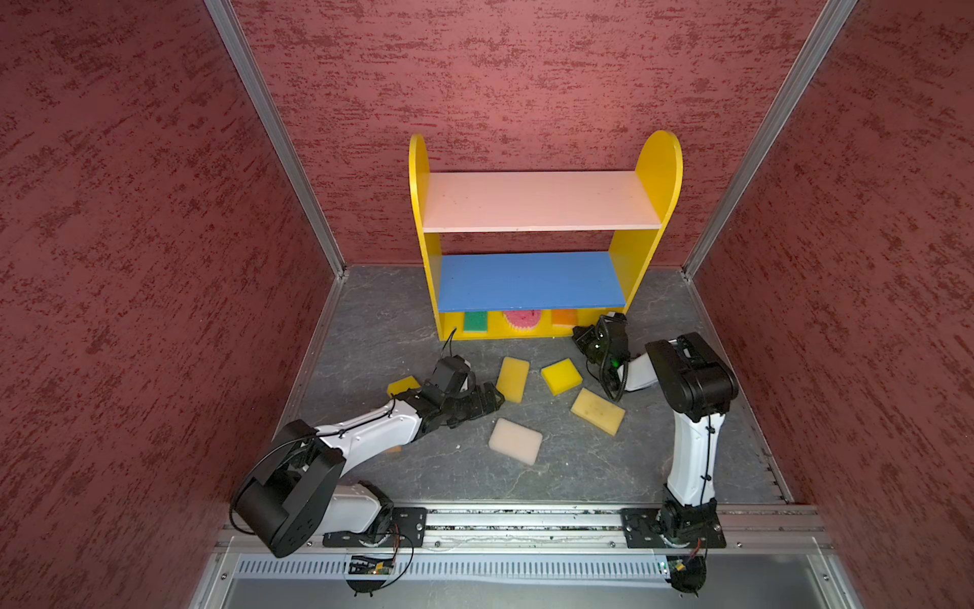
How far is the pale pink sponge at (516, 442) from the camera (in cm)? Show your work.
Actual size ~ 11.5 cm
Endpoints: (492, 432), (539, 451)
Apparent size = sqrt((539 - 492)**2 + (451 - 432)**2) = 51 px
Focal length ~ 370 px
Depth = focal length * actual size / apparent size = 370 * 11.5 / 51 = 83.4 cm
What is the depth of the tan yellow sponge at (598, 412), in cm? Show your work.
Actual size ~ 12.3 cm
Endpoints: (575, 399), (621, 424)
Apparent size = sqrt((621 - 575)**2 + (424 - 399)**2) = 52 px
Depth = focal length * actual size / apparent size = 370 * 12.3 / 52 = 87.5 cm
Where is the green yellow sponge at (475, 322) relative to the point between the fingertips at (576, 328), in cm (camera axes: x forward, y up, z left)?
-0.3, 1.6, 29.2
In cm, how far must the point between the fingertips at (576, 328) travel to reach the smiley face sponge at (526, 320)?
15.0
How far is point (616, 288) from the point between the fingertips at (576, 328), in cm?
16.0
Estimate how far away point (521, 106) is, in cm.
86.4
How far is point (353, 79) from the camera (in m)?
0.826
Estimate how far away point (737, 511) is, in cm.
78.7
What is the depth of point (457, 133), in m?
0.917
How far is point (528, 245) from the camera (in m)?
1.205
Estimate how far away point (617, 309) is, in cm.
98.9
